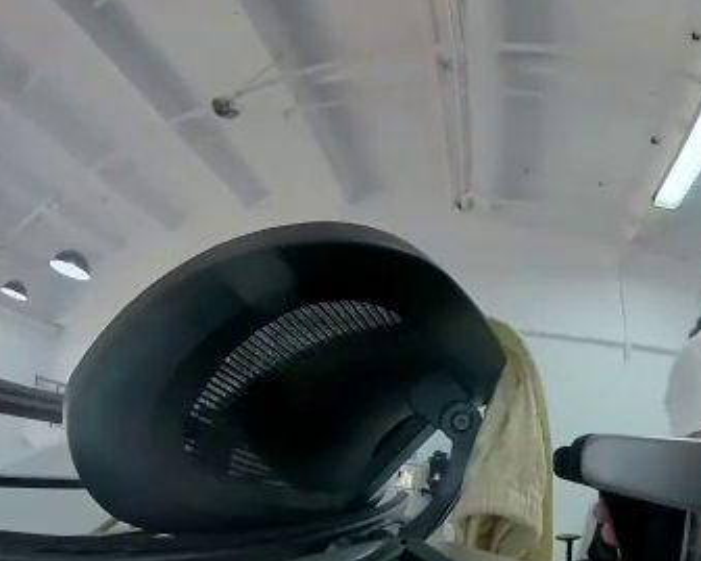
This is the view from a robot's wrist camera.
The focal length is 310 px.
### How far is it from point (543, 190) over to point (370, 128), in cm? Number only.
163

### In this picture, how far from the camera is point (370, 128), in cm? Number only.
284

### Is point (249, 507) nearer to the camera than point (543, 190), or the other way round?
point (249, 507)

